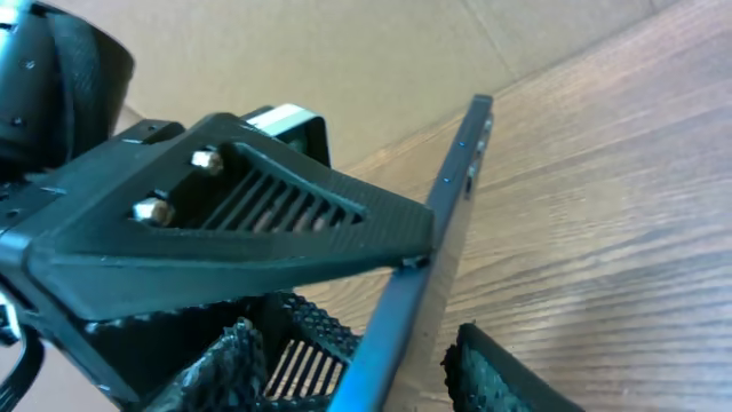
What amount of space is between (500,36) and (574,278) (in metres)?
0.30

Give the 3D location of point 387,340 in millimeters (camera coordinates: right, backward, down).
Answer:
(4, -66, 24)

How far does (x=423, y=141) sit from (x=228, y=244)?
50.1 centimetres

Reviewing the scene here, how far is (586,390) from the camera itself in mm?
227

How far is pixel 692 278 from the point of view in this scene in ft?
0.73

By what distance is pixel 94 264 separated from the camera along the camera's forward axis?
70mm

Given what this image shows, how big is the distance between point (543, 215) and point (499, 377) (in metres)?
0.29

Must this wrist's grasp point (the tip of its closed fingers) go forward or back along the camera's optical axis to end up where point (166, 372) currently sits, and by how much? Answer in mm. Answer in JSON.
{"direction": "forward", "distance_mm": 24}

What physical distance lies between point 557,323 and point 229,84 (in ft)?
1.93

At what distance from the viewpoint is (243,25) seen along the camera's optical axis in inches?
20.80

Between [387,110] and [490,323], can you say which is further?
[387,110]

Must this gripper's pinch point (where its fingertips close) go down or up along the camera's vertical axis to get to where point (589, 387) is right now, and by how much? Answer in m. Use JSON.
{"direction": "down", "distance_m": 0.078}

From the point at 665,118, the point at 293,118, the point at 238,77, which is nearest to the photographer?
the point at 293,118

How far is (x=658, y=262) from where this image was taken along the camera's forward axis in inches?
9.42

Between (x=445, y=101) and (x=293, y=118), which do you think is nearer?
(x=293, y=118)

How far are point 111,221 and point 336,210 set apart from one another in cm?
4.8

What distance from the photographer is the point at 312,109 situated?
61.1 centimetres

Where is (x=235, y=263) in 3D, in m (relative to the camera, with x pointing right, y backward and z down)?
(-0.025, -0.072, 0.012)

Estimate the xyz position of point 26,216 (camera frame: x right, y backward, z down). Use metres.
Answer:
(-0.074, -0.081, 0.003)

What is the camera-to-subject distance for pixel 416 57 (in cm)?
48.8

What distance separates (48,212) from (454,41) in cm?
46.5

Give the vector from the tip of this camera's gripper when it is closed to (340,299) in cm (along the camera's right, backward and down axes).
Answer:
(-2.8, -37.2, 8.5)

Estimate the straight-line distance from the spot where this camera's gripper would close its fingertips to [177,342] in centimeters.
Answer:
7.1

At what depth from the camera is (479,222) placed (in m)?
0.38

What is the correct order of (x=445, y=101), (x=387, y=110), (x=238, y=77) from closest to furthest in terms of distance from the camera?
(x=445, y=101)
(x=387, y=110)
(x=238, y=77)

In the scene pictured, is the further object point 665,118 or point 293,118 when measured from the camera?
point 665,118

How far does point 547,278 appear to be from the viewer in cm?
28.8
